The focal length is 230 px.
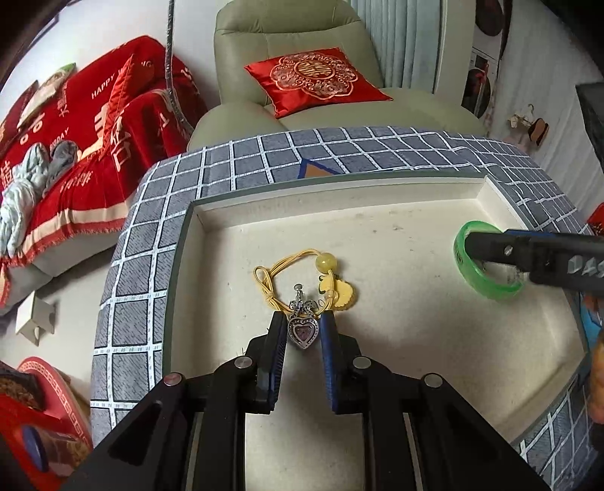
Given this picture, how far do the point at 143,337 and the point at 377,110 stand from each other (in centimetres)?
74.8

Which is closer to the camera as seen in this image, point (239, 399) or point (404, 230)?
point (239, 399)

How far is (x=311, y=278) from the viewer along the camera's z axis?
0.153m

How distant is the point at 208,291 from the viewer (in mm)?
150

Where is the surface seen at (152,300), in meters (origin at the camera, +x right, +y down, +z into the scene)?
(-0.118, 0.033, 0.151)

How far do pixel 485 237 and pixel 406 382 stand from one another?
0.353ft

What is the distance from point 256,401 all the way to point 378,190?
0.568ft

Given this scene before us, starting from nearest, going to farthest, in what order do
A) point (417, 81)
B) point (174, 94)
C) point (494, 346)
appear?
1. point (494, 346)
2. point (174, 94)
3. point (417, 81)

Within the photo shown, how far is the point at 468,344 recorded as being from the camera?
0.117 m

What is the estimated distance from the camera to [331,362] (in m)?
0.080

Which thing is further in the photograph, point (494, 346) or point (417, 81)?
point (417, 81)

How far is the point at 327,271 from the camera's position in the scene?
0.145 metres

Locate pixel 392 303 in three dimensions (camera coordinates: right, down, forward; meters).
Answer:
(0.056, 0.028, 0.139)

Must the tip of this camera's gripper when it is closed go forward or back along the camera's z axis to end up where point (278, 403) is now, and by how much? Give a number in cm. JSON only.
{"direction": "back", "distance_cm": 2.3}

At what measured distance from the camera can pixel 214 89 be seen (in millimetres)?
1026

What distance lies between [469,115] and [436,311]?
888mm

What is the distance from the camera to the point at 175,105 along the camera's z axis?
508 mm

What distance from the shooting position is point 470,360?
111 mm

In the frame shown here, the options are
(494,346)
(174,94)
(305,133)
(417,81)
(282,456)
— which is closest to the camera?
(282,456)

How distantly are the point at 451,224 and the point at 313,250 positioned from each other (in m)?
0.129

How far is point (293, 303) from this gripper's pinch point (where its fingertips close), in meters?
0.012

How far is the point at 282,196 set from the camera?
0.173 meters

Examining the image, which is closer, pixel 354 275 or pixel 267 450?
pixel 267 450

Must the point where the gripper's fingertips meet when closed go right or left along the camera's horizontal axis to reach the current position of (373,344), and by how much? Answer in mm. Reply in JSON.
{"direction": "right", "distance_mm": 40}

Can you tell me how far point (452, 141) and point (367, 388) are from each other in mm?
386

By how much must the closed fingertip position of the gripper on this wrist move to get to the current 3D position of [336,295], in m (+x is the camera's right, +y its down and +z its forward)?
(0.019, -0.013, 0.006)

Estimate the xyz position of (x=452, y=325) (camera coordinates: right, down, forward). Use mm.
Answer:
(96, 44, 126)
